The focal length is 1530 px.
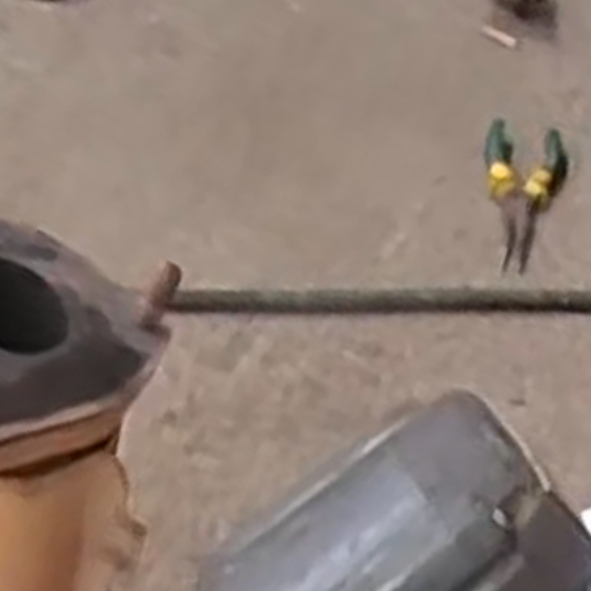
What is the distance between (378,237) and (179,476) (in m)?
0.318

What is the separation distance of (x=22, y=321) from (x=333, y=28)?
1.110 meters

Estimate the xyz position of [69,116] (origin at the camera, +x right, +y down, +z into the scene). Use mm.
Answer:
(-197, -156, 1316)

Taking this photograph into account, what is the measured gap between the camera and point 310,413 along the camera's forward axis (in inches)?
41.84

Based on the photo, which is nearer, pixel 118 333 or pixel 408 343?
pixel 118 333

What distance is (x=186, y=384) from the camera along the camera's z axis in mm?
1077

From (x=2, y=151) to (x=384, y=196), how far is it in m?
0.322

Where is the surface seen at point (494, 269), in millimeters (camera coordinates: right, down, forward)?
(156, -21, 1210)

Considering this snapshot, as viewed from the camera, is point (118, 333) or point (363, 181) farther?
point (363, 181)

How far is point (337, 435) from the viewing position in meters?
1.053

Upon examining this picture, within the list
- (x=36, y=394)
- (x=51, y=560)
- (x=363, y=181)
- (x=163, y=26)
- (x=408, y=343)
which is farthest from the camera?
(x=163, y=26)

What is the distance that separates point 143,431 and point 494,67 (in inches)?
24.35

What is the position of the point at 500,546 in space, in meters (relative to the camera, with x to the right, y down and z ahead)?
(0.048, 0.059, 0.363)

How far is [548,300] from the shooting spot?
3.855 feet

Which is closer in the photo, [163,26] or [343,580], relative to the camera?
[343,580]

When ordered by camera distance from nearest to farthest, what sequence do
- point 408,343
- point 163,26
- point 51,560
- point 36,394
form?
point 36,394
point 51,560
point 408,343
point 163,26

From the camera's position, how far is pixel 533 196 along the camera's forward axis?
4.145 feet

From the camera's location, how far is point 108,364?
50.4 centimetres

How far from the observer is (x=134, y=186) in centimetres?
124.0

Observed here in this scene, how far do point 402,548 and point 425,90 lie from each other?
1.118m

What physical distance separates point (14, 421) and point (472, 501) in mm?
156

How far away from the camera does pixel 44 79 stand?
1.363m

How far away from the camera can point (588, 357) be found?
1144 mm
